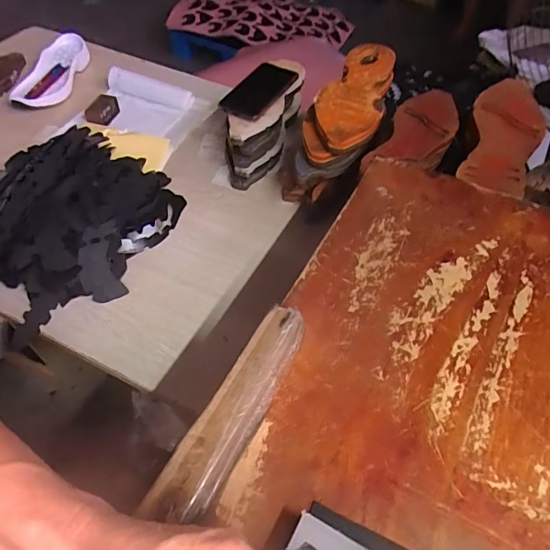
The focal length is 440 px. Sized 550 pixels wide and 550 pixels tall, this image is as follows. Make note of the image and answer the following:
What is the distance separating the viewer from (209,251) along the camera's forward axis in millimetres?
727

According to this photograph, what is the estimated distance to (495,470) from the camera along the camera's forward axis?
0.34 m

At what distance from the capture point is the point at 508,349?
40.8 cm

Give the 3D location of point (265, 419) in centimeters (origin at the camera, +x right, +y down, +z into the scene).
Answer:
(-0.8, 12.3, 36.5)

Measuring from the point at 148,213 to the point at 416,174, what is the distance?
16.13 inches

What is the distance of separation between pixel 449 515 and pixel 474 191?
0.37 meters

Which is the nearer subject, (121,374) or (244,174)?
(121,374)

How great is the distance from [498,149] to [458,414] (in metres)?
0.47

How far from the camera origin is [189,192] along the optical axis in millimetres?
795

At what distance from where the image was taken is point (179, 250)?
72.6 centimetres

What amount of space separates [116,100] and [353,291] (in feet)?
2.45

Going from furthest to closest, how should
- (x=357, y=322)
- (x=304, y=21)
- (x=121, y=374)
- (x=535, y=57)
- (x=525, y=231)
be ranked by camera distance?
(x=304, y=21)
(x=535, y=57)
(x=121, y=374)
(x=525, y=231)
(x=357, y=322)

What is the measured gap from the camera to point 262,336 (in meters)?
0.39

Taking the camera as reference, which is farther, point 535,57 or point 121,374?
point 535,57

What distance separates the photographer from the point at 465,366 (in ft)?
1.30

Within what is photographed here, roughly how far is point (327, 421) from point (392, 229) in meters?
0.23

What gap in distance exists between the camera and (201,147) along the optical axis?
0.89m

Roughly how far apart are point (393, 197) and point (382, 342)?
19.7cm

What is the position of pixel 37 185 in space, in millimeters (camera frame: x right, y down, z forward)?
(-359, -135, 657)

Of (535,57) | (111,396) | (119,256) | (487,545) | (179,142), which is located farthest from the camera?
(535,57)

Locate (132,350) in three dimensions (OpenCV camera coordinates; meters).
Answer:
(-0.202, 0.106, 0.607)

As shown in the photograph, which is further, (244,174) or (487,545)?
(244,174)

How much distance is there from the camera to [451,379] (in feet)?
1.27
